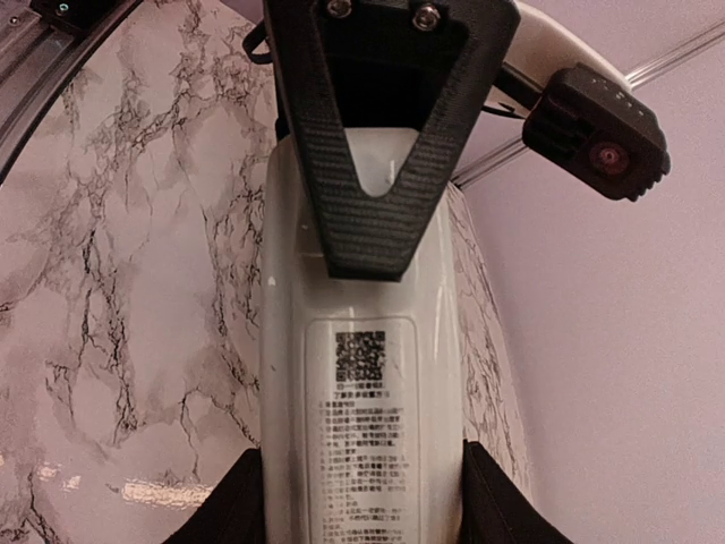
Along the camera's viewing axis, the spot at pixel (433, 319) is 8.6 centimetres out.
Measured in 3D, the distance from the spot at pixel (532, 33) to the spot at pixel (433, 319) is 10.5 centimetres.
As far as I can tell, the spot at pixel (27, 323) is 15.8 centimetres from the camera.
The camera is separated from the spot at pixel (33, 200) by 18.2 centimetres.
The z-distance from the camera to the spot at pixel (67, 302) is 18.1 centimetres.
Measured from the camera, the spot at pixel (327, 481) is 7.4 centimetres away.
